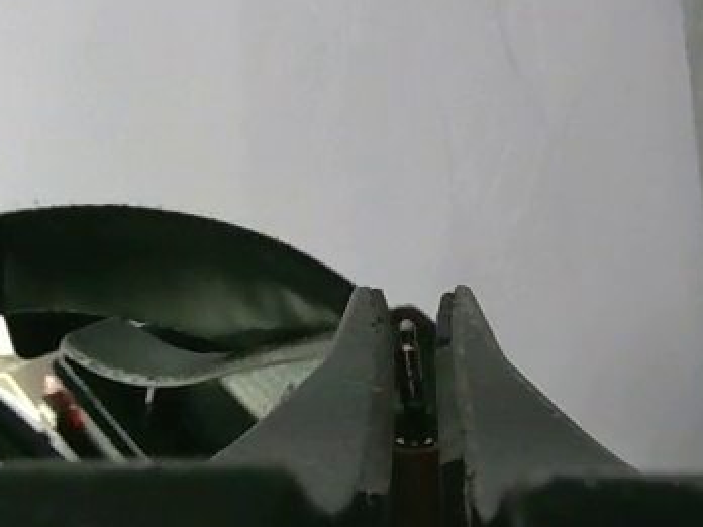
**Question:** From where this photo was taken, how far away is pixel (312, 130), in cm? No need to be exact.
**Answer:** Looks like 82 cm.

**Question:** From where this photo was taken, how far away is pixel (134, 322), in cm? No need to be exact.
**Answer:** Looks like 24 cm.

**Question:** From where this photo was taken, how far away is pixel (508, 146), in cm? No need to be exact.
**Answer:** Looks like 80 cm.

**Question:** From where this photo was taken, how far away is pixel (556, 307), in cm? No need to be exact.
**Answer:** Looks like 78 cm.

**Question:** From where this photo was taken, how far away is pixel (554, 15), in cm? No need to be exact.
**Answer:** Looks like 80 cm.

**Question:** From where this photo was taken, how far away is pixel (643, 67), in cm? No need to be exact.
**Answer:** Looks like 78 cm.

